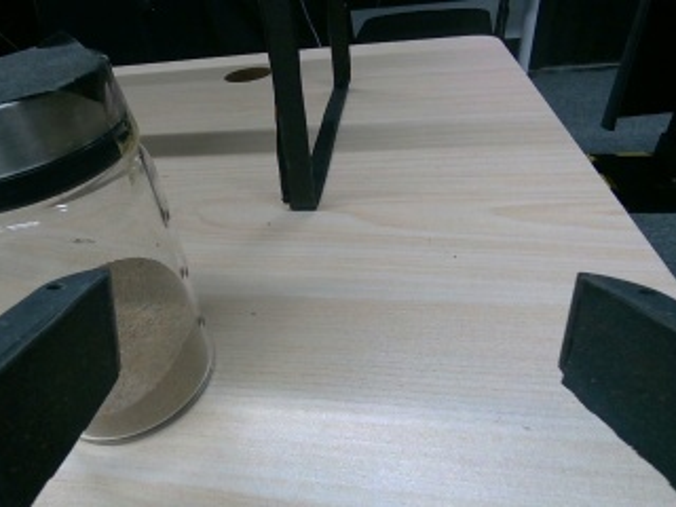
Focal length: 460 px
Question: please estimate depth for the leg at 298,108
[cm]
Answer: 20.5 centimetres

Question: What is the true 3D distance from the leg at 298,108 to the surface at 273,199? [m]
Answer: 0.063 metres

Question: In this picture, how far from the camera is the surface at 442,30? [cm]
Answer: 134.1 centimetres

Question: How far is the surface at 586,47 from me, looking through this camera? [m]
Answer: 2.113 metres

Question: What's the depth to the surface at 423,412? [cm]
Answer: 14.5 centimetres

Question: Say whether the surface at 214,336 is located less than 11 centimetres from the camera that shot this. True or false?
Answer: False

